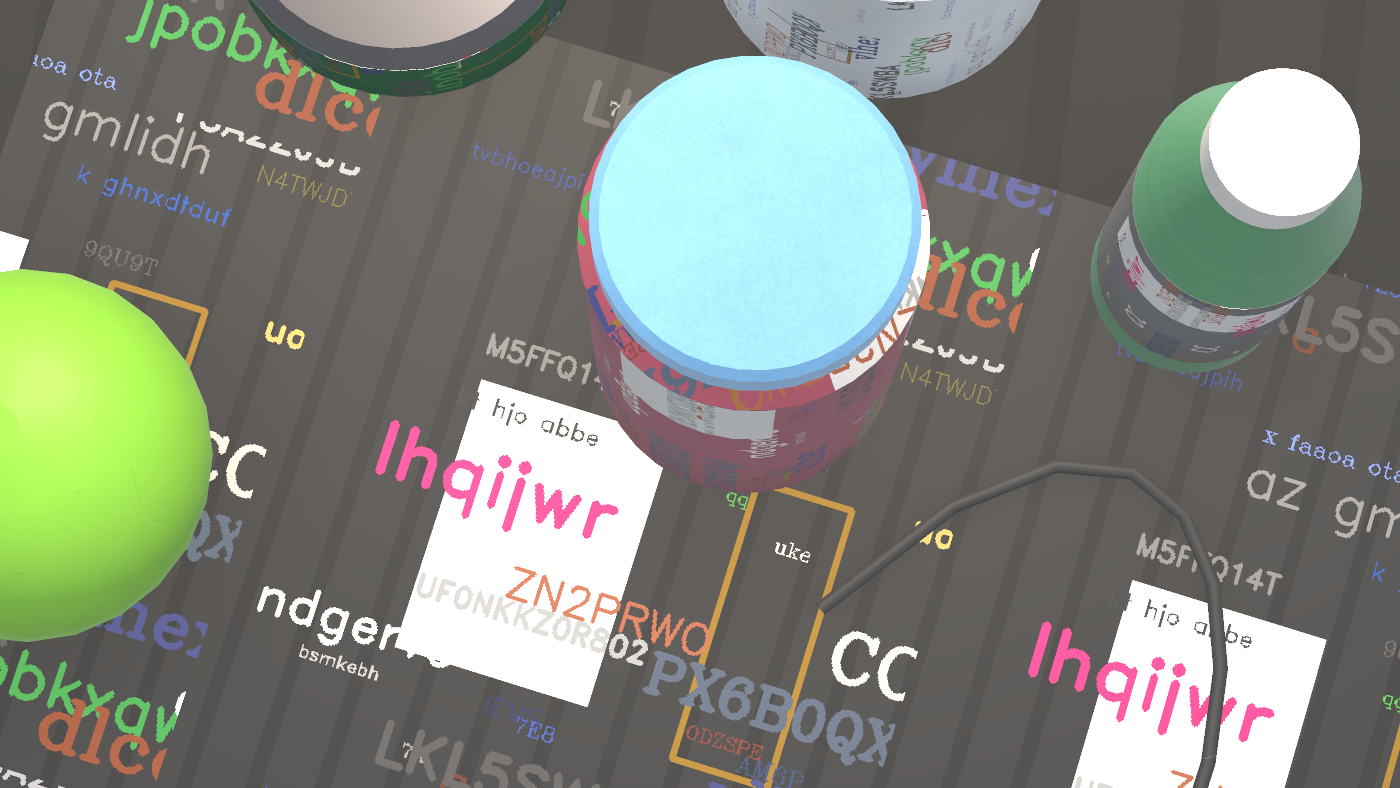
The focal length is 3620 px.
- Please determine whether the bottle located at (1228, 220) is closer to the camera than point (1103, 374). (yes/no)
= Yes.
- Work out how far the jar located at (751, 270) is from the camera's viewpoint. (in inches) Leave out the unit.
= 27.6
- How much distance separates the camera from point (1334, 255) (inches)? Leave out the unit.
= 29.7
- Length of the straight line joining the bottle located at (1228, 220) and point (1334, 255) (inches)? Leave out the unit.
= 1.3
- i need the depth for point (210, 452)
(in inches) Leave out the unit.
= 32.0
- What distance separates point (1207, 274) from the camera (inches)? Leave out the unit.
= 29.7
- Let me know the depth of point (854, 62). (in inches) Leave out the unit.
= 32.6
